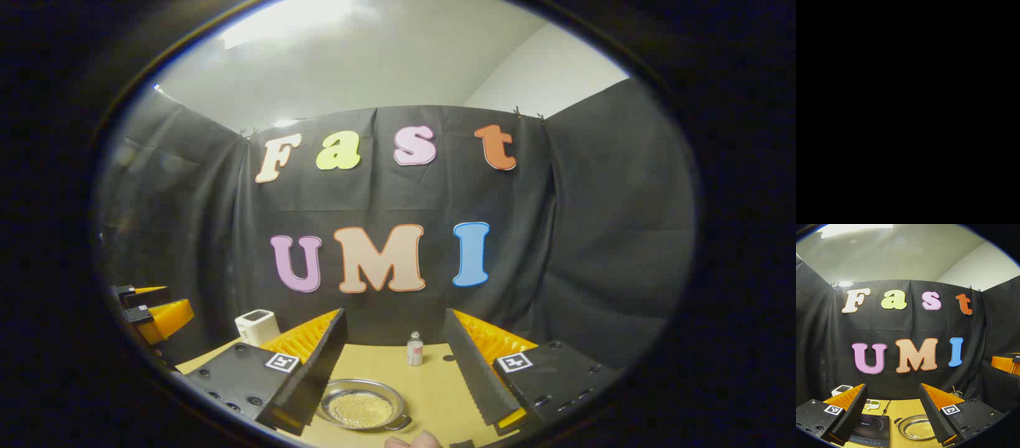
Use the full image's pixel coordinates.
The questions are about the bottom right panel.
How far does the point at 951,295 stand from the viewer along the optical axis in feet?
3.005

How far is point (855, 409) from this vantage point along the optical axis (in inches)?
2.78

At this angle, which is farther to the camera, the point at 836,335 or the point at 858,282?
the point at 858,282

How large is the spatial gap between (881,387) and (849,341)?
1.695 feet

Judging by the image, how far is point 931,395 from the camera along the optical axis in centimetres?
10.8

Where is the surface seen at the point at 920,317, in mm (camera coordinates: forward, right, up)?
(859, 112, 179)

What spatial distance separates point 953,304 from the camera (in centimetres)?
89.8

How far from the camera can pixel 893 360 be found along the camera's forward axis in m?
0.775

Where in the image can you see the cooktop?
[872,430]

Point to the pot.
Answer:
[916,427]

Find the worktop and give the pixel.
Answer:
(909,405)

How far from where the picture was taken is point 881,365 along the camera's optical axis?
30.02 inches

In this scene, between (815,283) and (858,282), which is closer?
(815,283)

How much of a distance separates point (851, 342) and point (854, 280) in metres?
2.219

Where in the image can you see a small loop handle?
(898, 421)

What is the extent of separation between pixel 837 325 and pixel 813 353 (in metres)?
0.374

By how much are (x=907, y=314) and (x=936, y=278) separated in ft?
6.939

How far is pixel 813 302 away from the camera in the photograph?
1.926 ft

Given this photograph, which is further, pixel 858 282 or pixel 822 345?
pixel 858 282

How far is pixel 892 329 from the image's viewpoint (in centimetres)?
81.6

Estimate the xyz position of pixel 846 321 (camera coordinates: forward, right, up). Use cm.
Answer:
(79.5, -54.1, 15.3)
